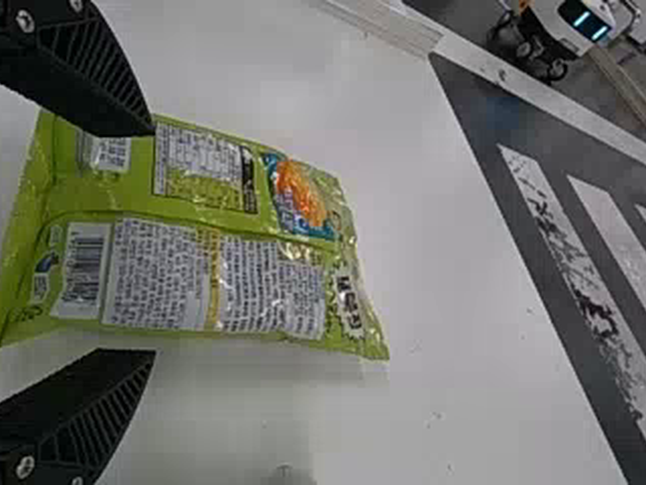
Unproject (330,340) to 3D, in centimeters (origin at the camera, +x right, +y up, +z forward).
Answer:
(0.4, -6.4, 28.7)

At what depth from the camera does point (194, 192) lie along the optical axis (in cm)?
25.6

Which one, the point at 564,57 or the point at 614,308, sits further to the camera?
the point at 564,57

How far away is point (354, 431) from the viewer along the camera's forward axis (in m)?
0.290

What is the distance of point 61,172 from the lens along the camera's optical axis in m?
0.233

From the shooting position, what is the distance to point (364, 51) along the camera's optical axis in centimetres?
63.0

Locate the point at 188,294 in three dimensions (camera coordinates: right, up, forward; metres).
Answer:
(-0.073, -0.028, 0.236)

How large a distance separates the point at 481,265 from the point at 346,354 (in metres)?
0.226

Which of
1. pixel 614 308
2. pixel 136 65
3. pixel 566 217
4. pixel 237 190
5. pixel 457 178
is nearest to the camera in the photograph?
pixel 237 190

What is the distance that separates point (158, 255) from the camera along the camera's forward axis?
0.229m

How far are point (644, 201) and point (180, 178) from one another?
4.570 metres

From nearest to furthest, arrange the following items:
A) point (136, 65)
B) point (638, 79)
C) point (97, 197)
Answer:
point (97, 197)
point (136, 65)
point (638, 79)

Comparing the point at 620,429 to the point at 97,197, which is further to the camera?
the point at 620,429

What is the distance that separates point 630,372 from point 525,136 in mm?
1718

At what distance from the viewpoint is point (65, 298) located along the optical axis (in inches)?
8.11

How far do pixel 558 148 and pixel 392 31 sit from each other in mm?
3177

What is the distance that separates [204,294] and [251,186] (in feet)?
0.262

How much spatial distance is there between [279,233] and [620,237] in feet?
11.244

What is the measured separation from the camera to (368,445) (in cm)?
29.0

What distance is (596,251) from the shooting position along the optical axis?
266.3 cm

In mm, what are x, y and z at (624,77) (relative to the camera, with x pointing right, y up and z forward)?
(4116, 2251, 6081)

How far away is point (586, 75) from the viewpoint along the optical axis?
5613 mm

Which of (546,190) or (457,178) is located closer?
(457,178)
